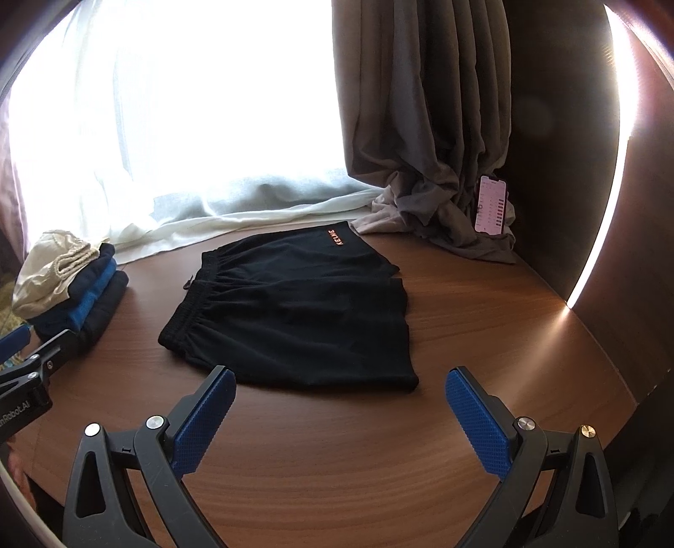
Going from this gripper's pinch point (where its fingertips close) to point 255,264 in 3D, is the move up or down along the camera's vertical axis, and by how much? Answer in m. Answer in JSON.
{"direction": "up", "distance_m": 0.079}

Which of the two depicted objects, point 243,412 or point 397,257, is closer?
point 243,412

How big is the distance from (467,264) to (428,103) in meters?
0.312

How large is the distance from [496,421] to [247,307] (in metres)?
0.332

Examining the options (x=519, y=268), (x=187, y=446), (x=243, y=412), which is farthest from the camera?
(x=519, y=268)

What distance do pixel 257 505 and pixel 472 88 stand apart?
632 millimetres

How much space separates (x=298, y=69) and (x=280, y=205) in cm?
36.2

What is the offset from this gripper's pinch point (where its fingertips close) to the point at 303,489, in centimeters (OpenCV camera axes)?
(-3.3, 13.9, 4.7)

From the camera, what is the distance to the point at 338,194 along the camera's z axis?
0.649 meters

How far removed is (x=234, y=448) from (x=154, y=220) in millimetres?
651

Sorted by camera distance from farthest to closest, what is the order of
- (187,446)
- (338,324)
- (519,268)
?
(519,268)
(338,324)
(187,446)

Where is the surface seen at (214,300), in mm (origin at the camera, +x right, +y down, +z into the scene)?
(-186, 17, 353)

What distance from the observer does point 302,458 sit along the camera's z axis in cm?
20.2

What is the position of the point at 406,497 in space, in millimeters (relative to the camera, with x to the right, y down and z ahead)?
(57, 182, 167)

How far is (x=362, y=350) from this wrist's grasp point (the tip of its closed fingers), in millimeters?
173

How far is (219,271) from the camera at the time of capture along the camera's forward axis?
417mm

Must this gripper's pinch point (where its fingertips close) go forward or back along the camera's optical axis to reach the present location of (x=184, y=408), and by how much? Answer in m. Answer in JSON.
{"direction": "back", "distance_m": 0.056}

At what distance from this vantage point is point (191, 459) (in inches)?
2.47

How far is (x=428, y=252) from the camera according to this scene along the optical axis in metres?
0.482

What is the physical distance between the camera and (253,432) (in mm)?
219

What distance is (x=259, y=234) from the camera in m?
0.513

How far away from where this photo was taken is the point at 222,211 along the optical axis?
1.959ft

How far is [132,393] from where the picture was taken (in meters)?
0.232

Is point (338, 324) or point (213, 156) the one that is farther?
point (213, 156)

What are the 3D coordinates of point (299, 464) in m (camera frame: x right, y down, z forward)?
(-0.037, 0.160, 0.196)

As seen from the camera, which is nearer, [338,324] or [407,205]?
[338,324]

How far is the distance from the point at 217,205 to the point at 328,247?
335 mm
